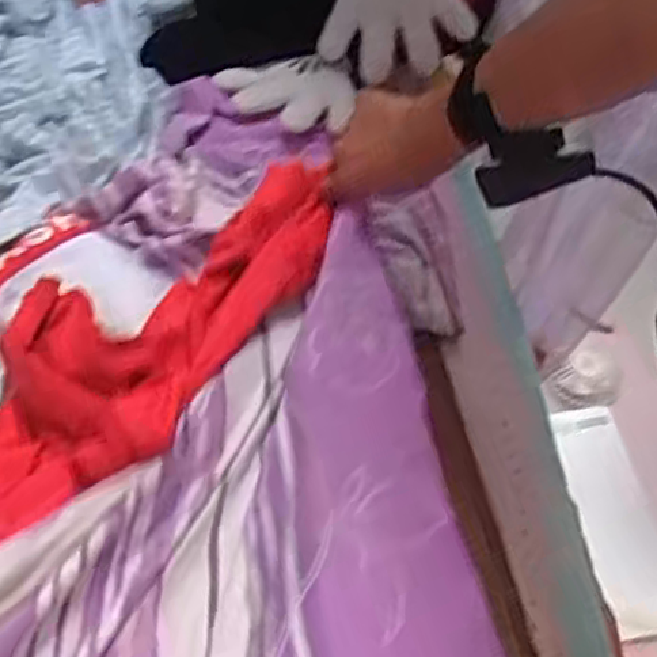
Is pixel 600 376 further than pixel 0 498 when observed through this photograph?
Yes

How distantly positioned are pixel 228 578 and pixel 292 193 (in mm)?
304

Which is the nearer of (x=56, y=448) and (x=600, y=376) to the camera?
(x=56, y=448)

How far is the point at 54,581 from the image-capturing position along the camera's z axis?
1.881 ft

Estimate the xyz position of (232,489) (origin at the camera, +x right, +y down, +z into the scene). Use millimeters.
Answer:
(-66, 111, 647)

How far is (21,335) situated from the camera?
69.3 centimetres

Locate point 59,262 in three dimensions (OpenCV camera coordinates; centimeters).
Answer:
(-22.9, -5.6, 78.0)

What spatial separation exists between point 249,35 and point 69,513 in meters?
0.583

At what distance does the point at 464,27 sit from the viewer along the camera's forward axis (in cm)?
104.2

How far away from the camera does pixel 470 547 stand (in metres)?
0.671

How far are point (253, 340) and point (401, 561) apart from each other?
0.185 m

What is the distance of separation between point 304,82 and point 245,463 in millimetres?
481

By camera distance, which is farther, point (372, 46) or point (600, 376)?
point (600, 376)

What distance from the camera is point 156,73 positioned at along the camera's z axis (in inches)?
37.61

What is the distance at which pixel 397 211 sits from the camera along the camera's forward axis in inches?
33.33

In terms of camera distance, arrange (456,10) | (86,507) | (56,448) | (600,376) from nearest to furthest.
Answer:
(86,507)
(56,448)
(456,10)
(600,376)

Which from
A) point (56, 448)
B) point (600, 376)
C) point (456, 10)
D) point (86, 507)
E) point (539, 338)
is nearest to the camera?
point (86, 507)

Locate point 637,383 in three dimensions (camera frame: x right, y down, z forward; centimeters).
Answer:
(39.7, 7.0, 122.9)

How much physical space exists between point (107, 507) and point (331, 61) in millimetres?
576

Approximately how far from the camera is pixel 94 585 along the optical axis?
585mm

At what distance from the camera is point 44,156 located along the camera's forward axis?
866 mm

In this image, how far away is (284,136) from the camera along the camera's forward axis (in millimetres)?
960

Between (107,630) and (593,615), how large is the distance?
339mm
